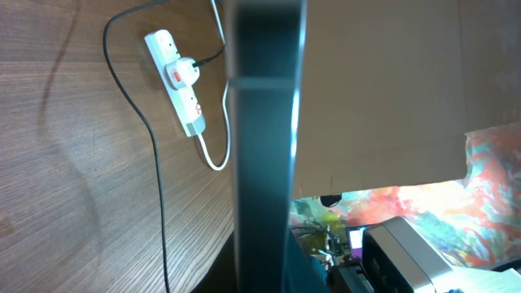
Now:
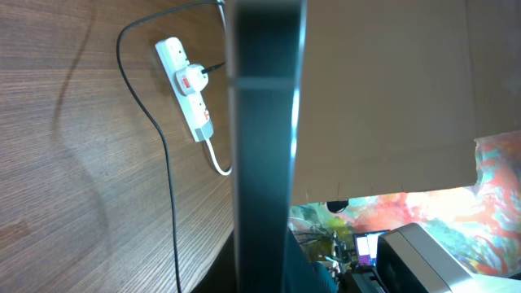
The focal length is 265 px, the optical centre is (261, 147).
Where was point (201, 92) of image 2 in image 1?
[192, 86]
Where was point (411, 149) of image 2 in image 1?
[403, 143]
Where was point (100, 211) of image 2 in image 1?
[89, 207]
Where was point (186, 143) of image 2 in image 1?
[178, 138]
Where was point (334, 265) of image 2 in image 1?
[328, 258]
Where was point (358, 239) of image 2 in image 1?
[351, 233]
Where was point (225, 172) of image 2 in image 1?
[218, 167]
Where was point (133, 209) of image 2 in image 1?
[124, 205]
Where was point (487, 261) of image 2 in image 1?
[475, 252]
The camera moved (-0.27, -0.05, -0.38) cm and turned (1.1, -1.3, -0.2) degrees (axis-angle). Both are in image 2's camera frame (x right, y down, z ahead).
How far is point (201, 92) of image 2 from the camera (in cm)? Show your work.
Match in image 1: (192, 86)
Lens distortion: small
Corrected for the turn = (192, 86) rotated by (-1.1, 1.3, 0.2) degrees = (199, 91)
Parallax in x = 199 − 201 = -2 px, too small to triangulate
Estimated depth ≈ 60.5 cm
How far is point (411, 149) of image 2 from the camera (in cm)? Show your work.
Match in image 1: (403, 143)
Lens distortion: small
Corrected for the turn = (403, 143) rotated by (-1.1, 1.3, 0.2) degrees = (411, 149)
Parallax in x = 411 − 411 = 0 px, too small to triangulate
Estimated depth ≈ 85.9 cm
